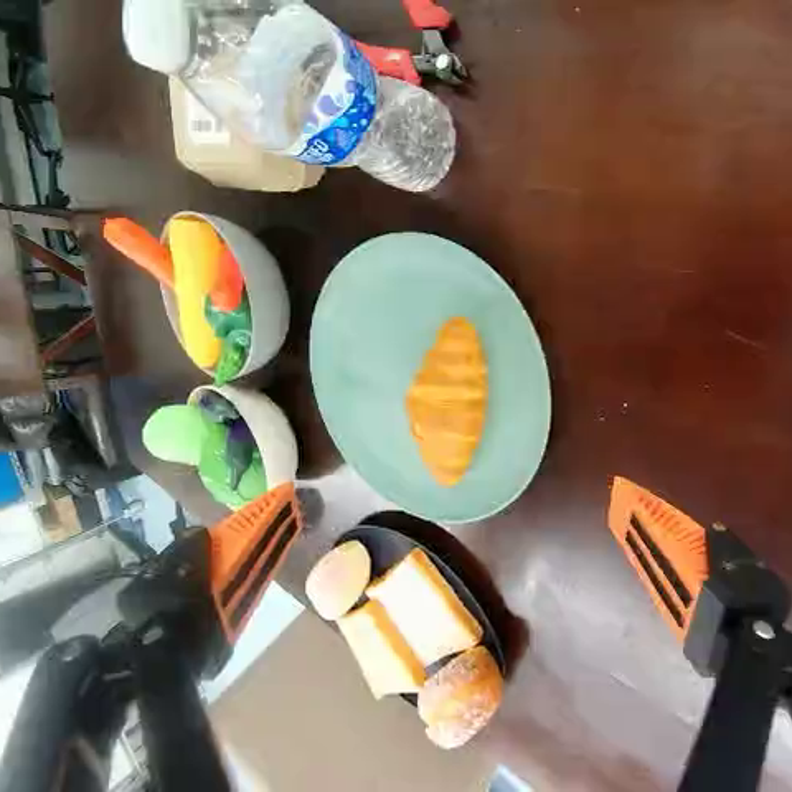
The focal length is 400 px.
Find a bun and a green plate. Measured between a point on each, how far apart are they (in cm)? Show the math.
Bun: pixel (459, 700), depth ≈ 36.2 cm
Green plate: pixel (385, 304), depth ≈ 34.0 cm
Gap in the image plane ≈ 36.5 cm
Depth gap = 36.2 − 34.0 = 2.2 cm
Total distance = √(gap in the image plane² + depth gap²) = √(36.5² + 2.2²) = 36.6 cm
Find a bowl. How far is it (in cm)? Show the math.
Position in the image: (268, 424)
Edge pixels: (216, 387), (296, 470)
Apparent span = √((296 − 216)² + (470 − 387)²) = 115 px
Actual span ≈ 12.3 cm
Distance = focal length × actual span / apparent span = 400 × 12.3 / 115 = 42.8 cm
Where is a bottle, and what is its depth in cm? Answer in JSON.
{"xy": [268, 65], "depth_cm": 16.1}
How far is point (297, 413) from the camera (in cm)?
47.1
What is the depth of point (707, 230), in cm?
21.8
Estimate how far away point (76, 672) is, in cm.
9.5
